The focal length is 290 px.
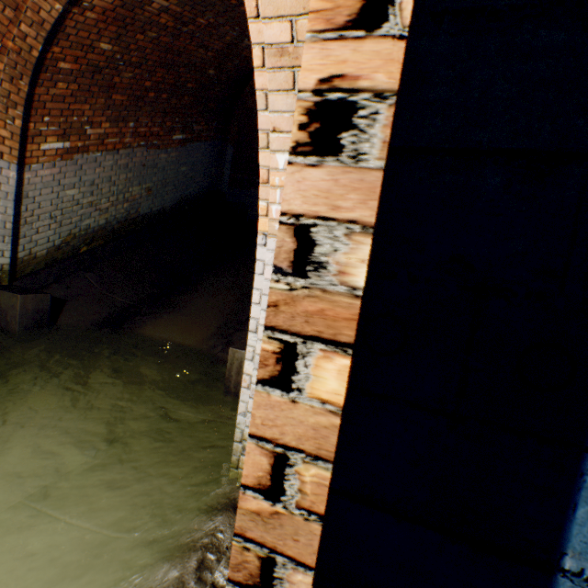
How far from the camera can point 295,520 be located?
58 centimetres

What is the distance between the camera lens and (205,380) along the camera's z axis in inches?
127

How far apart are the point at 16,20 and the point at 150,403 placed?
4.51 m

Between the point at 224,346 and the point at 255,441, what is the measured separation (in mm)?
3238

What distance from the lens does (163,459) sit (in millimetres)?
2152

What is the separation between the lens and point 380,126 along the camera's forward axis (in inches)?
19.9

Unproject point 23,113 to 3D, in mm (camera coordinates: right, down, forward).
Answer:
(-3390, -2262, 3684)

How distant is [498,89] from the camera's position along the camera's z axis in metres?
0.71

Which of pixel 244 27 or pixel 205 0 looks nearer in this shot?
pixel 205 0

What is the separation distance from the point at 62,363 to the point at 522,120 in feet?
14.8

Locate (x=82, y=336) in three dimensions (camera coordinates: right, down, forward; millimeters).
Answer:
(-2786, 562, 3867)

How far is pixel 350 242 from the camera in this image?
0.53 m

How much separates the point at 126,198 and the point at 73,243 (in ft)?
4.33

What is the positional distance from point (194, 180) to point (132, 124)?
79.8 inches

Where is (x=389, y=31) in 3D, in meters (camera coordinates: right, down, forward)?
(0.16, -0.44, 0.50)

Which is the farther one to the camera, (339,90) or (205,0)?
(205,0)

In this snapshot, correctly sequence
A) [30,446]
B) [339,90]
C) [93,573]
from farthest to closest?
[30,446]
[93,573]
[339,90]

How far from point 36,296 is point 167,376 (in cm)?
191

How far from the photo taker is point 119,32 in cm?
435

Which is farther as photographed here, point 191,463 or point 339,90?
point 191,463

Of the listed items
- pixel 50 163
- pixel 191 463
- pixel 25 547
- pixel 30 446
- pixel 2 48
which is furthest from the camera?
pixel 50 163

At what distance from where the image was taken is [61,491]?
1.80m

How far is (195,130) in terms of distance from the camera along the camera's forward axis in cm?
703
